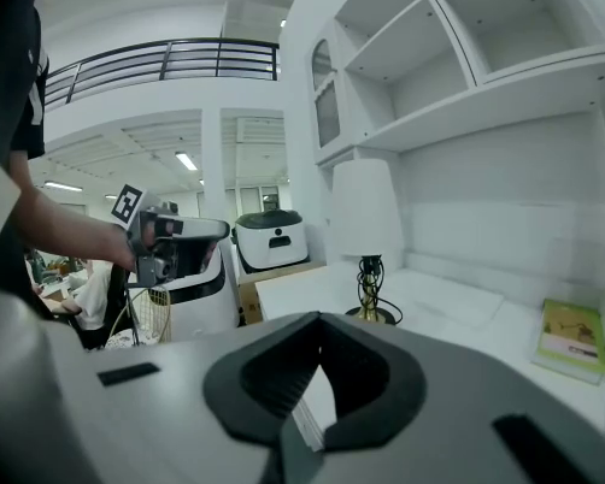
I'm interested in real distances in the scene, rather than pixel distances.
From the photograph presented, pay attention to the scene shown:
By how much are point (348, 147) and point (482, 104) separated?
43.1cm

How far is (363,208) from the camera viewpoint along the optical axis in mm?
299

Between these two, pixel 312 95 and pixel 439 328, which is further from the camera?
pixel 312 95

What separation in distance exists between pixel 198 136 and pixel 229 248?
246.4 centimetres

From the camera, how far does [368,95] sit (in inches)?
21.36

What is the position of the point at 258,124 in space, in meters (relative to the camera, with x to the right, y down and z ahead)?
(-0.759, -1.857, 2.588)

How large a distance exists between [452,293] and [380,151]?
556 mm

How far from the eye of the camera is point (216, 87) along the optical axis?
1.685 m

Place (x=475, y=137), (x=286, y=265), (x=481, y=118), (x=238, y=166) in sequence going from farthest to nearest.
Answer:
(x=238, y=166)
(x=286, y=265)
(x=475, y=137)
(x=481, y=118)

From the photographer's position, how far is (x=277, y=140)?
10.656 ft

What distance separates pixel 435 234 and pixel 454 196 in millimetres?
161

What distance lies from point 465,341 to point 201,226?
0.517 metres

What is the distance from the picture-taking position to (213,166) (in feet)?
6.097

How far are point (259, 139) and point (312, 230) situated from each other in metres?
2.624

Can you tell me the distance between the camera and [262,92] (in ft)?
6.079

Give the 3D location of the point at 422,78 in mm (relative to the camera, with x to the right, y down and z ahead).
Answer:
(423, -604, 426)

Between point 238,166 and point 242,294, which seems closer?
point 242,294

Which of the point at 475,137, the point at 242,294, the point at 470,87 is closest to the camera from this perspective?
the point at 470,87

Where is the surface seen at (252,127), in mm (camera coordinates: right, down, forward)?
(-869, -1847, 2638)

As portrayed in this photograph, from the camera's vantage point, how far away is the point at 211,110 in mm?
1728

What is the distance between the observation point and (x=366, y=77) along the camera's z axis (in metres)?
0.528

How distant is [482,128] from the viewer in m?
0.310

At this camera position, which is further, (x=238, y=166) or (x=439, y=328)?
(x=238, y=166)
